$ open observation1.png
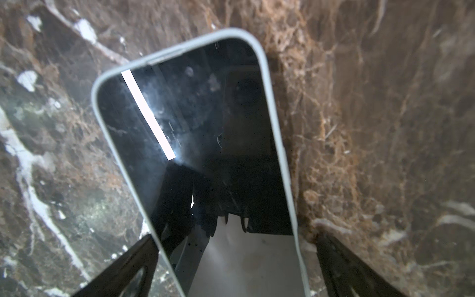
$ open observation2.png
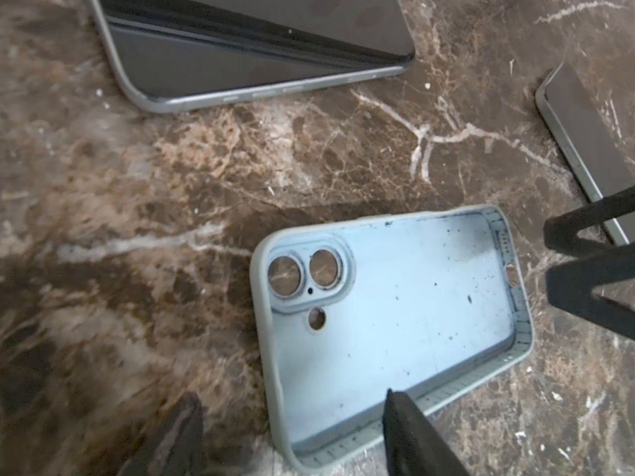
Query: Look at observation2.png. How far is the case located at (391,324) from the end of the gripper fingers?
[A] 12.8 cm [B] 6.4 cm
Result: [B]
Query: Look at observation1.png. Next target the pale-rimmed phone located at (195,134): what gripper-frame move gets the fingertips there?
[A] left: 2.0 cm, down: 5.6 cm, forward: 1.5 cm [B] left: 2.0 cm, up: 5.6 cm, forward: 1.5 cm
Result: [B]
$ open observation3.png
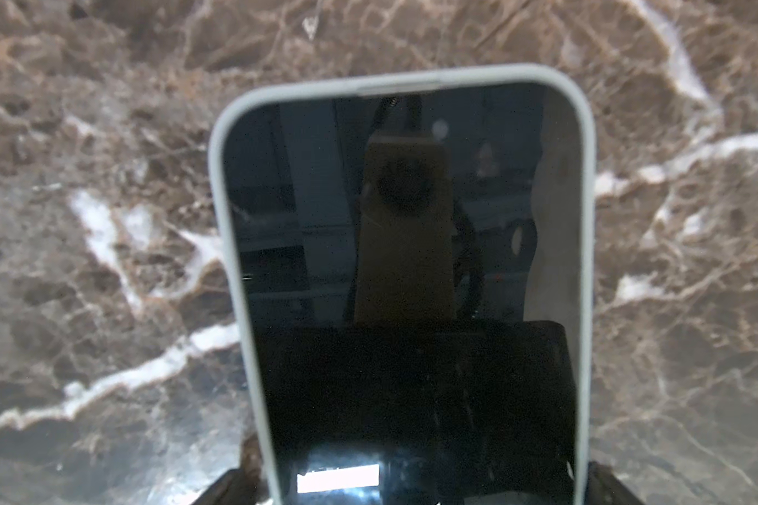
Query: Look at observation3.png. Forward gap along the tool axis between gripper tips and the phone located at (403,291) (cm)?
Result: 1.0 cm
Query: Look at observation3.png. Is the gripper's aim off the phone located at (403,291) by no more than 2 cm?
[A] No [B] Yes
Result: [A]
